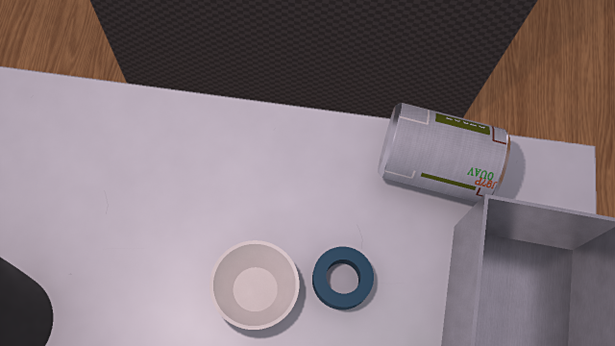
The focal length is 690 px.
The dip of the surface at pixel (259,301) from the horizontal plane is 0°.
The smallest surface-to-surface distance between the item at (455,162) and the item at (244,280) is 12 centimeters.
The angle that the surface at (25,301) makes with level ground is 89°.
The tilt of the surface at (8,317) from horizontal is 89°.
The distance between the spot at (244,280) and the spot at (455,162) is 22 centimeters.
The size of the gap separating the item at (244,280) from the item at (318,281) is 2 centimeters.
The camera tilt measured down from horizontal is 71°.
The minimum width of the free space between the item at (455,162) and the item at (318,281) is 7 centimeters.
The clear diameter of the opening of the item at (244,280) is 7 centimeters.
